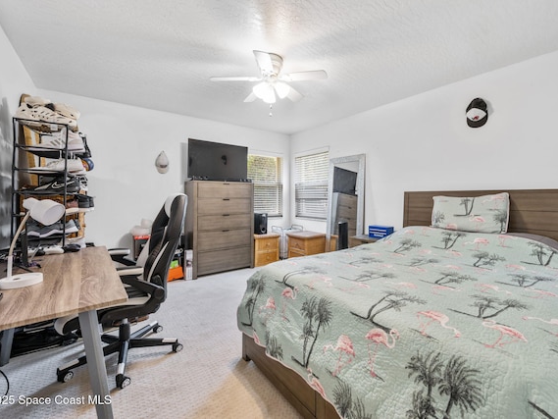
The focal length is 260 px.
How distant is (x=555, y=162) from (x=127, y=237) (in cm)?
493

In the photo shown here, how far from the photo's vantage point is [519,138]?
241 cm

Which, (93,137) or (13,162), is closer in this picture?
(13,162)

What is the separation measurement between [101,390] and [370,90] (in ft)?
11.3

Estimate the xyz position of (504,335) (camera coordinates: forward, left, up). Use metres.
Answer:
(0.91, -0.81, -0.45)

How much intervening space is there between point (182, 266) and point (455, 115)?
403 cm

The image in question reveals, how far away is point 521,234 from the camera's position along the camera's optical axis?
7.29 feet

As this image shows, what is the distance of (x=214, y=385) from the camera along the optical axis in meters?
1.74

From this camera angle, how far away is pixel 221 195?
13.8ft

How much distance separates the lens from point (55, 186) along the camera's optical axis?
85.5 inches

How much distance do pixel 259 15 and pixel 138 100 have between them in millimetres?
2459

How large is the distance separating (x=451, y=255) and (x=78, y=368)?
9.71 feet

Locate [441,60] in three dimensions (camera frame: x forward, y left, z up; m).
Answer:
(2.39, -1.52, 1.39)

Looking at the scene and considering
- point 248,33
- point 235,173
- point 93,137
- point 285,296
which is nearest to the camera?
point 285,296

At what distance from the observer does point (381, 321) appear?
110 cm

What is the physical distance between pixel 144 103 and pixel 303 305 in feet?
11.8

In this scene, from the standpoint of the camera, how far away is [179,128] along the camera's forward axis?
422 centimetres

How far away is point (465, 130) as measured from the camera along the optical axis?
2785 millimetres

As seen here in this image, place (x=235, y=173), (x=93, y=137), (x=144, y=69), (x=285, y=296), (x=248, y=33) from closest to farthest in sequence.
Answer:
(x=285, y=296), (x=248, y=33), (x=144, y=69), (x=93, y=137), (x=235, y=173)

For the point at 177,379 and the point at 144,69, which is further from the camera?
the point at 144,69

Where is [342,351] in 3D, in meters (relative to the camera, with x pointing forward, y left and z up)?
(1.18, -0.29, -0.64)

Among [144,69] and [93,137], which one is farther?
[93,137]

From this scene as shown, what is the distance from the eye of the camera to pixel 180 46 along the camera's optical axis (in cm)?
229
